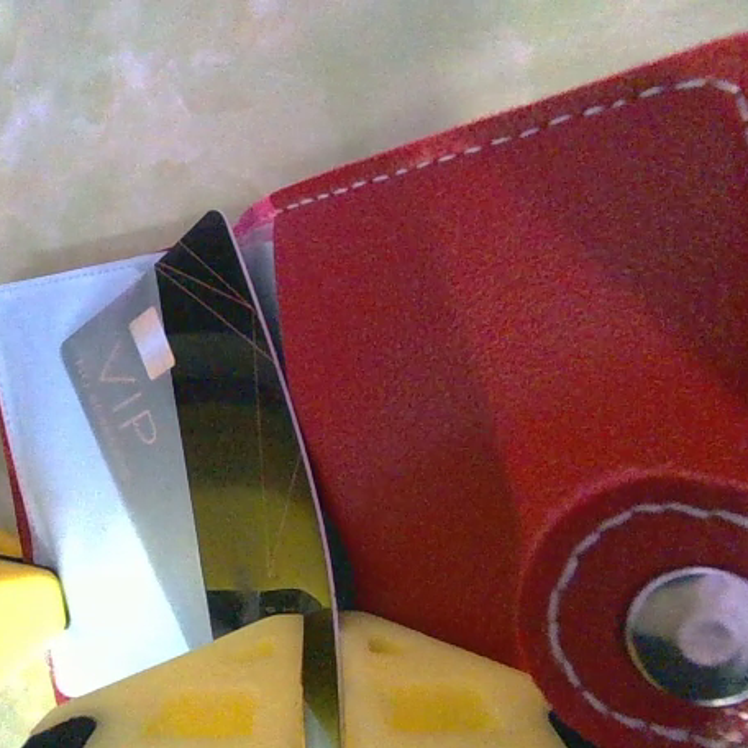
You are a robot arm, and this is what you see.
Prompt: If this photo were printed on thin paper and viewed from the printed side, on which side would the dark credit card seen at [223, 476] be: right or left?
Response: left

Prompt: Pulling the dark credit card seen at [223, 476] toward the side edge of the photo it's closest to: right or left?
Response: left

